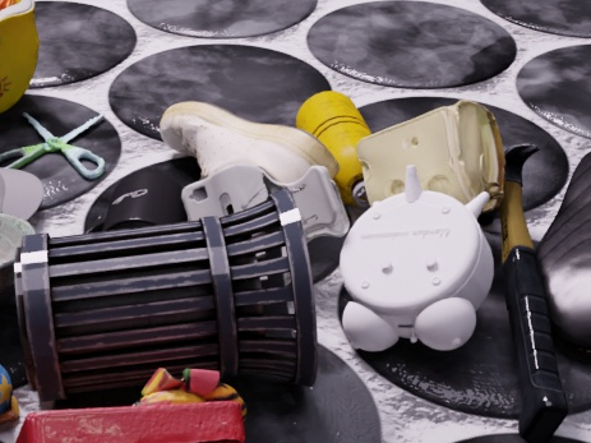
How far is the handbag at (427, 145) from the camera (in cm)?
112.4
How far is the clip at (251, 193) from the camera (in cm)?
109.2
